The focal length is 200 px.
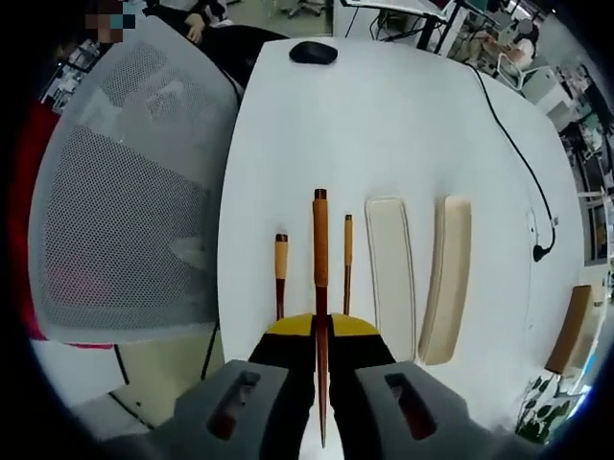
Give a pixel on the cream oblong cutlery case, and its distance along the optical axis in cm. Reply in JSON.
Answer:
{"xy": [391, 273], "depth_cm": 24.2}

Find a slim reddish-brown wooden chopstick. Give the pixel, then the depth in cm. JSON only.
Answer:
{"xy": [319, 251], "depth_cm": 12.6}

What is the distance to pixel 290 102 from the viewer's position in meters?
0.30

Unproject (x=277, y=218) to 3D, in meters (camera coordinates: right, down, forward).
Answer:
(-0.051, -0.008, 0.260)

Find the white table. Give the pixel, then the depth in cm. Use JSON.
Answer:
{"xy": [403, 125], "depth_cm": 28.3}

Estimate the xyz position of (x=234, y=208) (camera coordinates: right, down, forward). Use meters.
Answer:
(-0.114, -0.022, 0.264)

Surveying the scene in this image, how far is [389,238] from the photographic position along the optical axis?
0.25 meters

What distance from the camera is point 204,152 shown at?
0.908 feet

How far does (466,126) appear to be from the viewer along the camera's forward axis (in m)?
0.28

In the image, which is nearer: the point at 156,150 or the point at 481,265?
the point at 156,150

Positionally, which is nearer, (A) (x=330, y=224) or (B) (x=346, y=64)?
(A) (x=330, y=224)

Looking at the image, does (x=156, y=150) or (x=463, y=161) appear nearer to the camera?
(x=156, y=150)

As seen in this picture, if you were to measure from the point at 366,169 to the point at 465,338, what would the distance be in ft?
1.02

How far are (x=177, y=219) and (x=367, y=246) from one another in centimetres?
26.0

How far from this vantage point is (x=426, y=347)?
0.693 ft

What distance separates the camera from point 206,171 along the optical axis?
11.17 inches

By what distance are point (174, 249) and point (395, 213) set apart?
304 mm

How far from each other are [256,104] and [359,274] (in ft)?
1.04

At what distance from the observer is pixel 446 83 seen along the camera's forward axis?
12.13 inches

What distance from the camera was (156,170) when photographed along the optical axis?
0.20 metres
